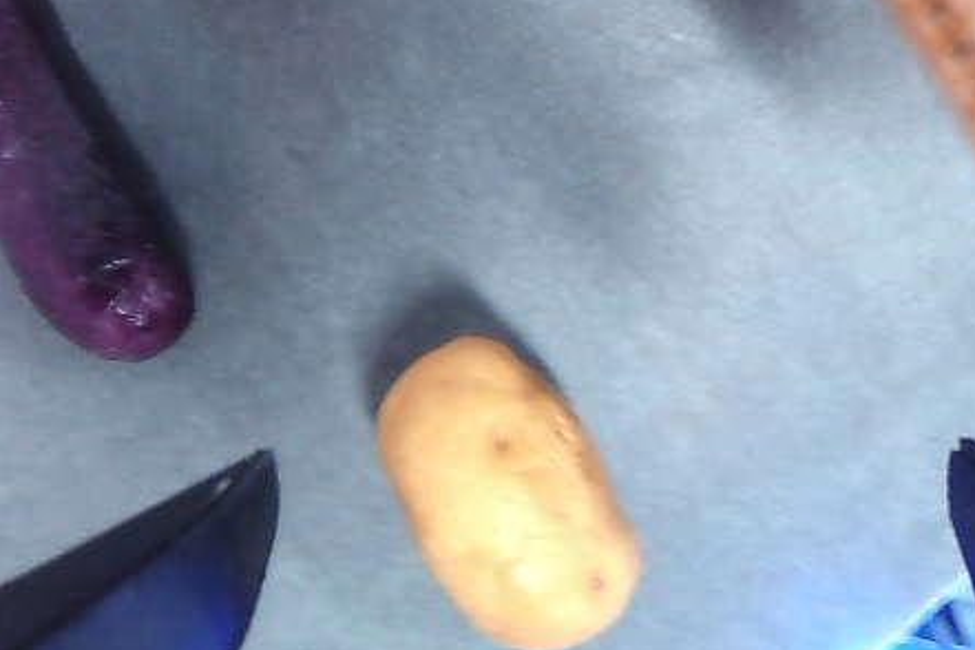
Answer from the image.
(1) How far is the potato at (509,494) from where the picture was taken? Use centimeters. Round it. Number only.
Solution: 26
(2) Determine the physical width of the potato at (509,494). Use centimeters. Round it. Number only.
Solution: 5
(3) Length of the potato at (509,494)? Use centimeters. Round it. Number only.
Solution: 9
